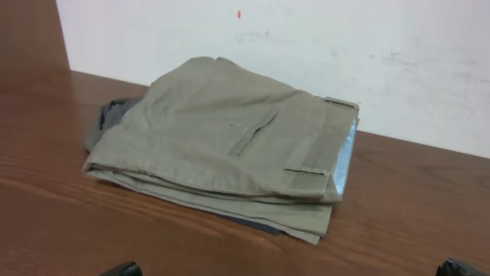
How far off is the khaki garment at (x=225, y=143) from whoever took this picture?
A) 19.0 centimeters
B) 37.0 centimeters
B
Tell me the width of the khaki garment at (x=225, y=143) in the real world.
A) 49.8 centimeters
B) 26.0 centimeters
B
